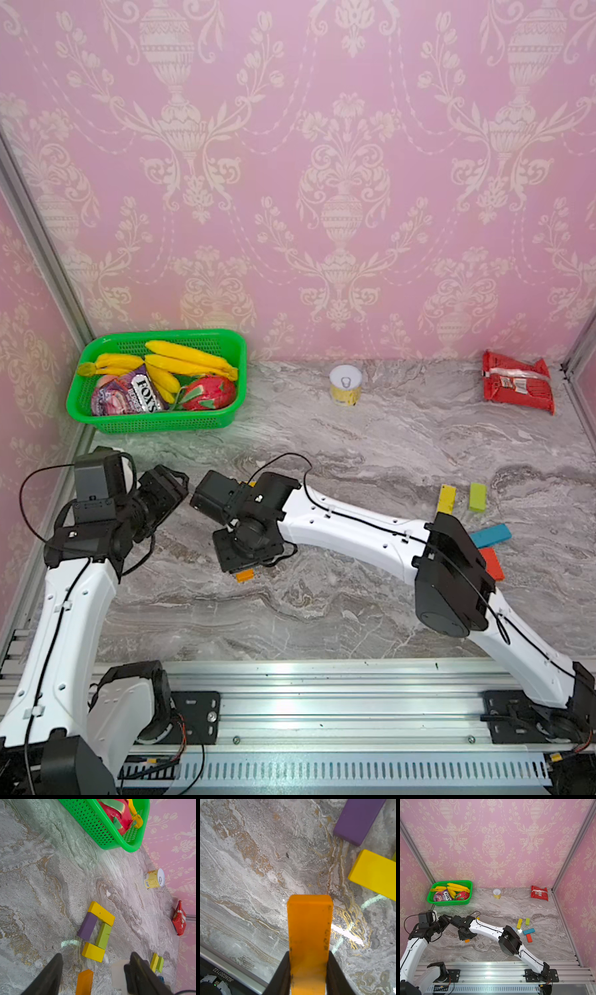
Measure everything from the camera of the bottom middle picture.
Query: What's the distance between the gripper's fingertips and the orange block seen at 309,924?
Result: Approximately 4.1 centimeters
